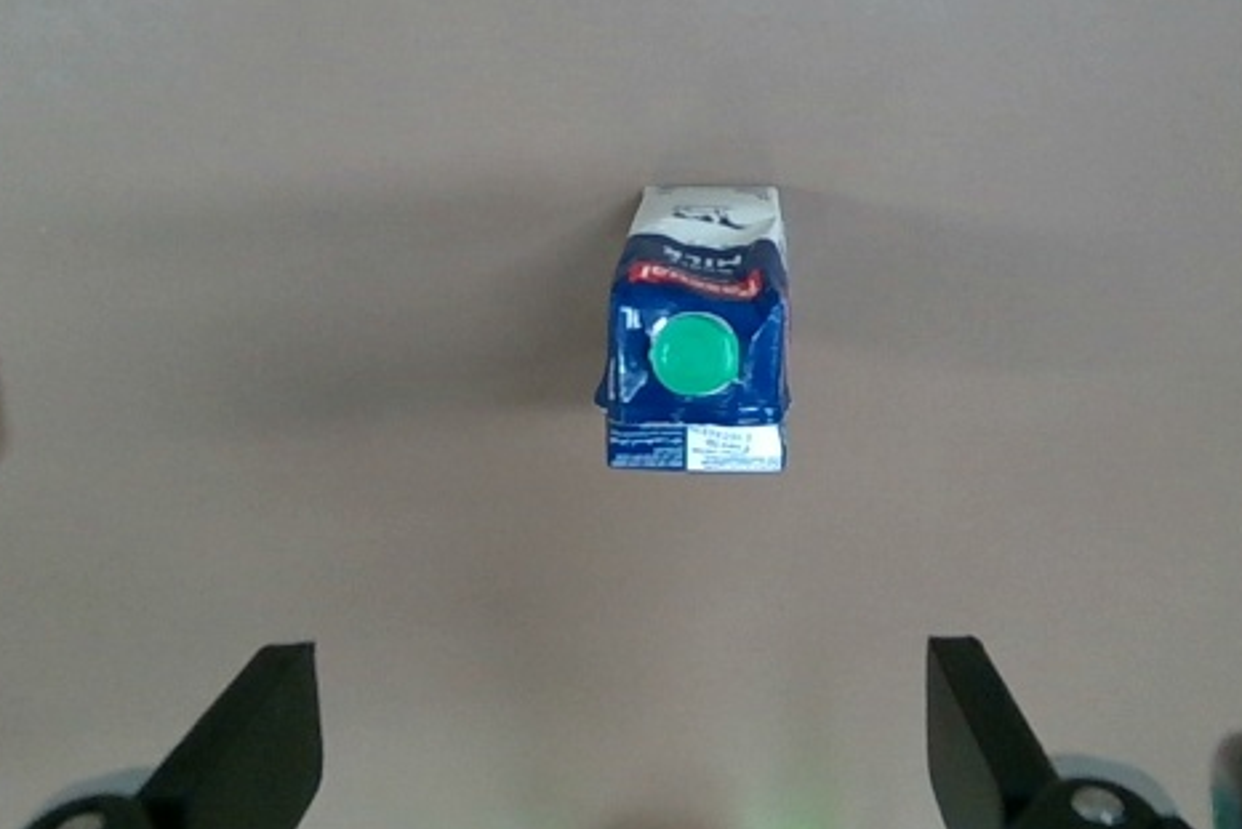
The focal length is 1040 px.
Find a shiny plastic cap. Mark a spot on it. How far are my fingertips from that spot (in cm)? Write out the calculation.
Where the fingertips would meet: at (622, 656), depth ≈ 16.4 cm
Shiny plastic cap: at (696, 353), depth ≈ 39.6 cm
Forward = object depth − fingertip depth = 39.6 − 16.4 = 23.2 cm
Right of the fingertips ≈ 1.3 cm
Down from the fingertips ≈ -3.2 cm
Total distance = √(forward² + right² + down²) = √(23.2² + 1.3² + (-3.2)²) = 23.5 cm
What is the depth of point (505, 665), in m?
0.666
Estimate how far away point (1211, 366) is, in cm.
60.4
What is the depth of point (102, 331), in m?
0.616
